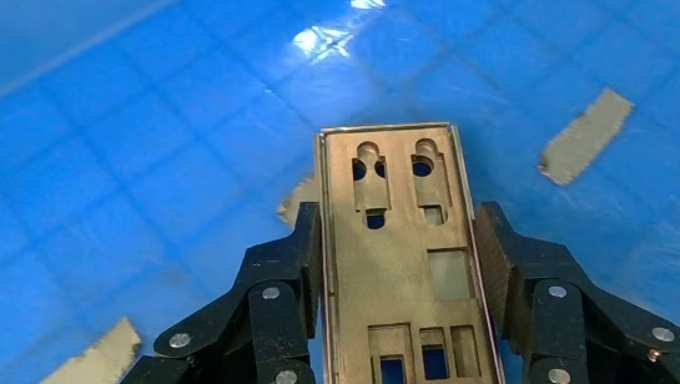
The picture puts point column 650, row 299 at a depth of 6.3 inches.
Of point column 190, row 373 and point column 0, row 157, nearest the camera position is point column 190, row 373.
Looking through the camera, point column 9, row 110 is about 8.2 inches away.
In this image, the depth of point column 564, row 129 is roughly 7.6 inches.
